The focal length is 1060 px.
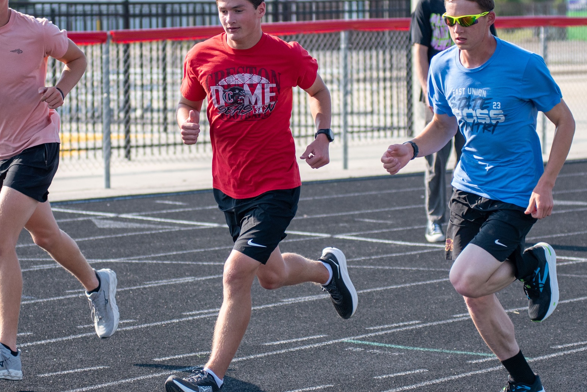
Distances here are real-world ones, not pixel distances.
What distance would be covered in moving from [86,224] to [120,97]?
27.9 ft

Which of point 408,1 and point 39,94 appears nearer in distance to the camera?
point 39,94

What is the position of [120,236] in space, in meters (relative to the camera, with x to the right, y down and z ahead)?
(-1.52, 0.36, 9.32)

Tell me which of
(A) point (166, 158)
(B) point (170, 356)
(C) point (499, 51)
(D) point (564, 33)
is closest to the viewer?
(C) point (499, 51)

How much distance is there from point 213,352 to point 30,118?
5.52 ft

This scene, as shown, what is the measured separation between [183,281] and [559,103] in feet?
11.9

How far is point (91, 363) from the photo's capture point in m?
5.58

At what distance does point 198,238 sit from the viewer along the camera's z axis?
918cm

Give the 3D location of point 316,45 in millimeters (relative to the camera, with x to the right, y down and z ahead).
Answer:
(354, -2333, 16334)

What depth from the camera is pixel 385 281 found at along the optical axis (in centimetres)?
744

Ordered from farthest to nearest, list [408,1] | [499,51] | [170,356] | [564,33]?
[564,33] → [408,1] → [170,356] → [499,51]

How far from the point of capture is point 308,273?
5531 millimetres

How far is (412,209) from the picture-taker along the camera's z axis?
10552mm

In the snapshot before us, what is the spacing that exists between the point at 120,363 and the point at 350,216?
16.1 feet

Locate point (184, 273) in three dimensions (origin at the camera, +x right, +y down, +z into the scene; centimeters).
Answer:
(-81, 57, 783)

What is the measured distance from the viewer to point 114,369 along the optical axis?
5.47m

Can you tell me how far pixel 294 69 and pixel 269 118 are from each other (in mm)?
267

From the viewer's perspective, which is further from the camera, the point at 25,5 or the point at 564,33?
the point at 564,33

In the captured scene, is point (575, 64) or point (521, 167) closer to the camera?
point (521, 167)

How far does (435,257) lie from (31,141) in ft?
12.5

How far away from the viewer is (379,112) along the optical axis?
1688cm

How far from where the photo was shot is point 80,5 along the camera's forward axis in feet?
52.9

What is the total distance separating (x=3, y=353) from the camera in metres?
5.11
